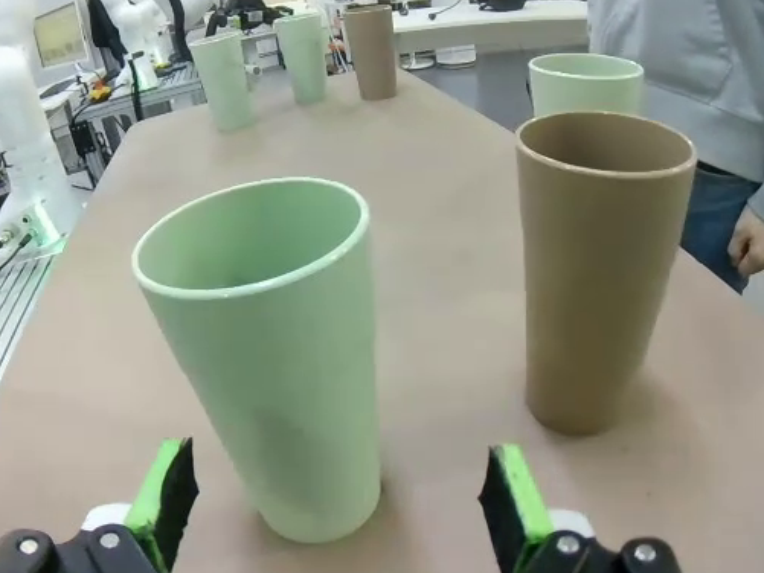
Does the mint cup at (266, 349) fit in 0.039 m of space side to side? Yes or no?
No
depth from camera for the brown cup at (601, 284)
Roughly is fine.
Approximately 0.21 m.
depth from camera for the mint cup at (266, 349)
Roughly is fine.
That's 0.17 m.
